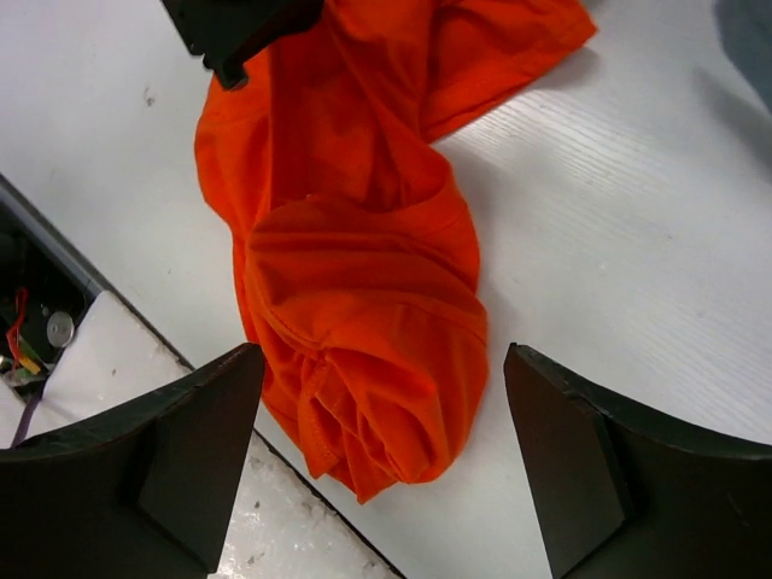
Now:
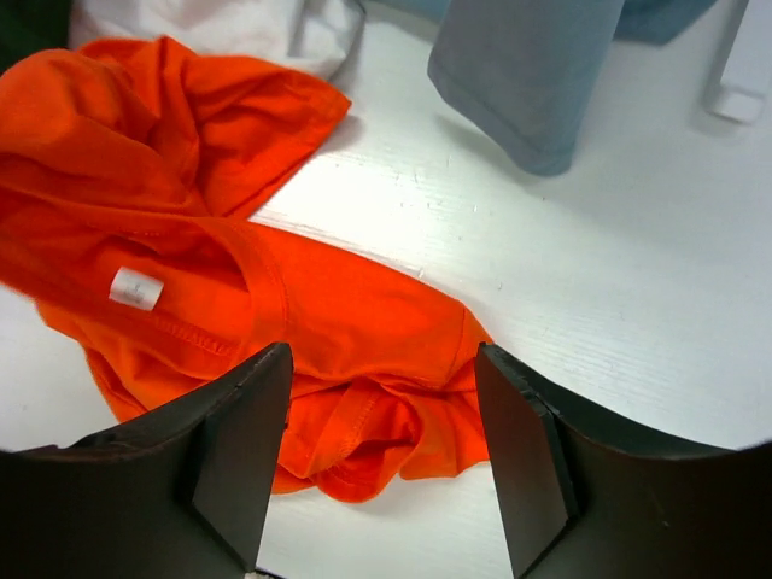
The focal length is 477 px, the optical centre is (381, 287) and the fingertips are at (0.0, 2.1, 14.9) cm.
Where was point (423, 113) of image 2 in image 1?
[680, 62]
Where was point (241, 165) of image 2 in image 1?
[439, 82]
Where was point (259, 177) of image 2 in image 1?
[456, 101]
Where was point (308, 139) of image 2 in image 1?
[526, 66]
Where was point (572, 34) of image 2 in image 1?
out of view
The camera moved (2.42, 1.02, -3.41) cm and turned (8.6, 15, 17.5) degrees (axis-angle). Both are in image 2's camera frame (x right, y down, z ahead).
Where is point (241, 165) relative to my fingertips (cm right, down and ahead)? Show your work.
Same point in image 1: (439, 82)
Lens distortion: small
With the camera's turn undone = (439, 82) rotated by (-8.6, -15, -17.5) degrees = (263, 170)
Parallax in x = 263 - 241 = 22 px
Pixels from centre = 263 - 381 = -118 px
Depth = (focal length × move right - pixels from centre × move ahead) / parallax = (477 × 2.42 - (-118) × (-3.41)) / 22 = (1154.34 - 402.38) / 22 = 751.96 / 22 = 34.2 cm
Right of the camera = (x - centre x) × depth / focal length = (241 - 381) × 34.2 / 477 = -10.0 cm
Down from the camera = (y - centre y) × depth / focal length = (165 - 287) × 34.2 / 477 = -8.7 cm
Offset = (right, down, depth) - fingertips = (-10.0, -8.7, 34.2) - (0.0, 2.1, 14.9) = (-10.0, -10.8, 19.3) cm
Between the fingers? no
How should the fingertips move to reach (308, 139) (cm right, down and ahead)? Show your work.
Same point in image 1: (526, 66)
Lens distortion: small
With the camera's turn undone = (526, 66) rotated by (-8.6, -15, -17.5) degrees = (338, 140)
Parallax in x = 338 - 308 = 30 px
Pixels from centre = 338 - 381 = -43 px
Depth = (focal length × move right - pixels from centre × move ahead) / parallax = (477 × 2.42 - (-43) × (-3.41)) / 30 = (1154.34 - 146.63) / 30 = 1007.71 / 30 = 33.6 cm
Right of the camera = (x - centre x) × depth / focal length = (308 - 381) × 33.6 / 477 = -5.1 cm
Down from the camera = (y - centre y) × depth / focal length = (139 - 287) × 33.6 / 477 = -10.4 cm
Offset = (right, down, depth) - fingertips = (-5.1, -10.4, 33.6) - (0.0, 2.1, 14.9) = (-5.1, -12.5, 18.7) cm
Between the fingers? no
